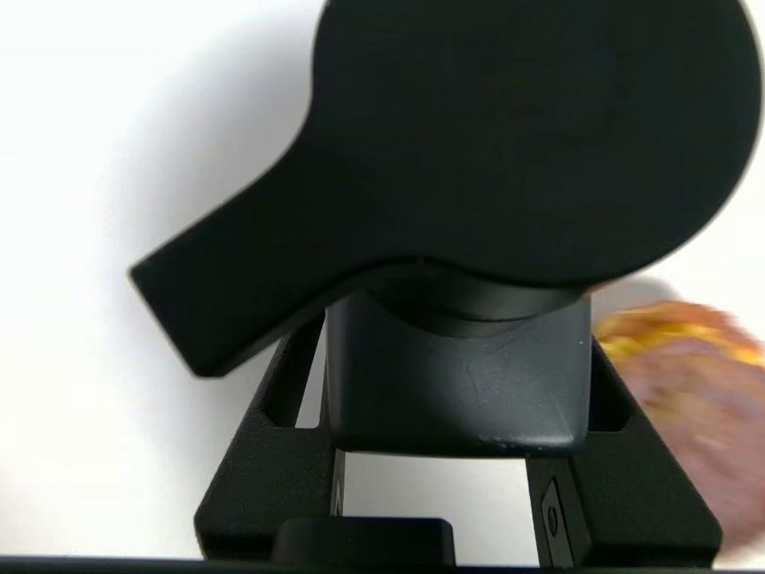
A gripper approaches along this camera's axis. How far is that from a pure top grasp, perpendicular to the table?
11°
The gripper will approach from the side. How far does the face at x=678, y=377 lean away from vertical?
72°
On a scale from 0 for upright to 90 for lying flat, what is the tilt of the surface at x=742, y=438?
85°
